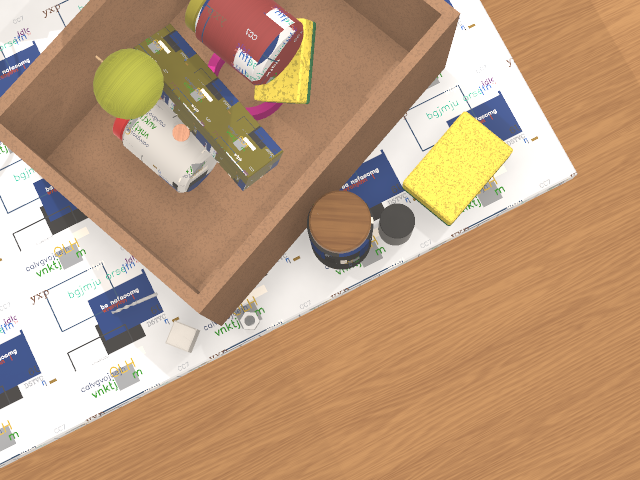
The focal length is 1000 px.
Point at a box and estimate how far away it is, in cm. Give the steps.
Location: (211, 109)
Endpoints: (147, 38), (265, 173)
Size in pixels = √((265 − 147)² + (173 − 38)²) = 179 px
True size ≈ 19.2 cm
Depth = focal length × true size / size in pixels = 1000 × 19.2 / 179 = 107.3 cm
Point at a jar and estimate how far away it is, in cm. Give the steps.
Location: (340, 229)
Endpoints: (307, 230), (372, 230)
Size in pixels = 372 − 307 = 65 px
True size ≈ 6.6 cm
Depth = focal length × true size / size in pixels = 1000 × 6.6 / 65 = 101.5 cm
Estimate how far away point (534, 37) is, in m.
1.97
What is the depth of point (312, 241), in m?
1.04
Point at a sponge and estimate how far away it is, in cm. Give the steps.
Location: (457, 168)
Endpoints: (424, 206), (489, 130)
Size in pixels = √((489 − 424)² + (206 − 130)²) = 100 px
True size ≈ 11.5 cm
Depth = focal length × true size / size in pixels = 1000 × 11.5 / 100 = 115.0 cm
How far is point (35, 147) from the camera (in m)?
1.13
